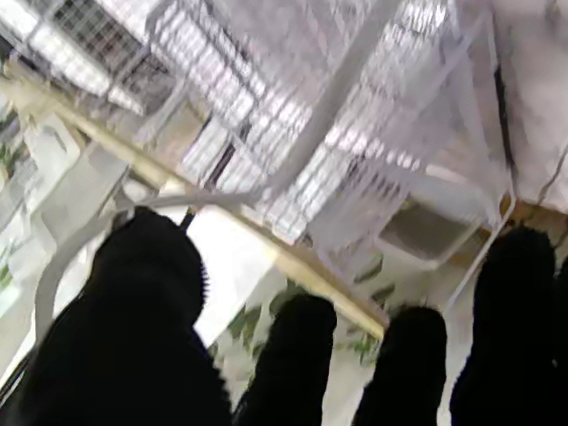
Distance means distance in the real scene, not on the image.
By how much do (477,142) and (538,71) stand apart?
0.089 meters

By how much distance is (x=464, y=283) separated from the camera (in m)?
0.794

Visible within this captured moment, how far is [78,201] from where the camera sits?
1.777 metres

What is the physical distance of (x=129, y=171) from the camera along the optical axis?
168.5 centimetres

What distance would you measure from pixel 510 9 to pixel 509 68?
5.3 centimetres

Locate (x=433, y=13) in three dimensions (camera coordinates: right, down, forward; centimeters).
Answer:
(9.3, -12.2, 33.7)

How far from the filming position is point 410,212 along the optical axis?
98.1cm

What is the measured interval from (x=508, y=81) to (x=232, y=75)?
40.9 centimetres

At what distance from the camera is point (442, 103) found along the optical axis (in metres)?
0.370

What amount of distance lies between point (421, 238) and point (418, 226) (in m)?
0.030

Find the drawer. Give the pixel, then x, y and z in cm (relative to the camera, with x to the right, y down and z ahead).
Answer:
(281,29), at (0.0, -17.2, 53.4)

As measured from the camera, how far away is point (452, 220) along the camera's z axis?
0.915 metres

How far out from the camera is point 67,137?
7.009ft

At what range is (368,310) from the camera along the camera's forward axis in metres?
0.367

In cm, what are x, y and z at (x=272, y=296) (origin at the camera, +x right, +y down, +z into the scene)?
(-1.7, 15.3, 100.7)
